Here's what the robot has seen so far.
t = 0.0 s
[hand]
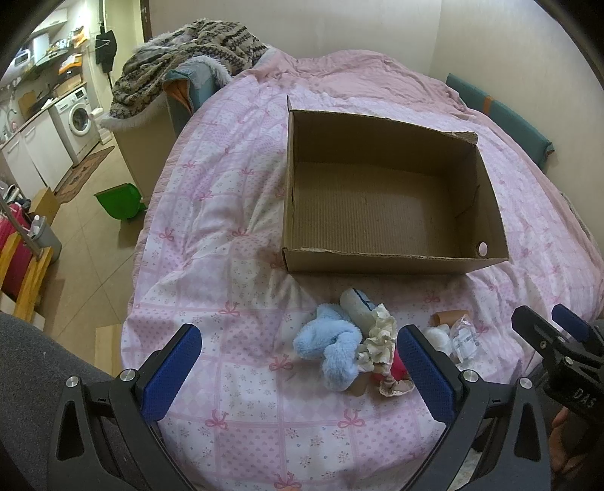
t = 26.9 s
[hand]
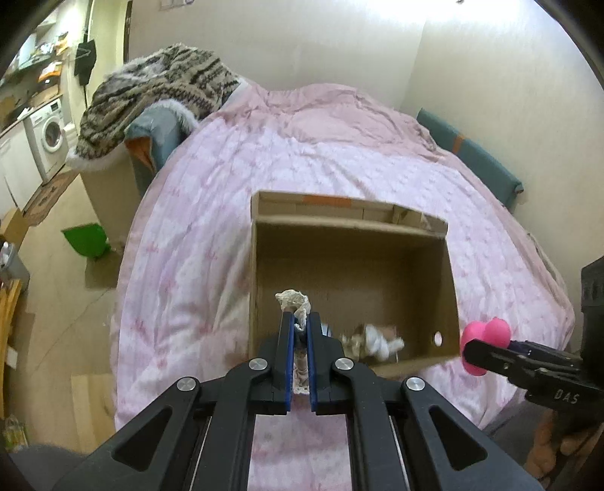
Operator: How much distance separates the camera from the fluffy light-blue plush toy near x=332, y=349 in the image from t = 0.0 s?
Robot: 6.7 in.
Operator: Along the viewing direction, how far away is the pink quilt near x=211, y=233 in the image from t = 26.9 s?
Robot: 16.2 in.
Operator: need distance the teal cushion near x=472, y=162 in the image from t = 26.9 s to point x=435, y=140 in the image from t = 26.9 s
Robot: 12.7 in.
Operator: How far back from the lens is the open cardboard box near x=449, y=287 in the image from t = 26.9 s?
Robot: 11.3 in.
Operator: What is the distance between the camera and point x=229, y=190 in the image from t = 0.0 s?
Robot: 13.8 in.
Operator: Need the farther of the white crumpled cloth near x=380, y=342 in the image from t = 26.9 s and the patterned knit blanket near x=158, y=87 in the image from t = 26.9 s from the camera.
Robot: The patterned knit blanket.
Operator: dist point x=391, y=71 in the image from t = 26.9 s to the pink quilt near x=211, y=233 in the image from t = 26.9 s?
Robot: 71.8 in.
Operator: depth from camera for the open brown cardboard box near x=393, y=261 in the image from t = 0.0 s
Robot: 8.5 in.
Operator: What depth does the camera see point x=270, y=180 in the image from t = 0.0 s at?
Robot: 14.7 in.
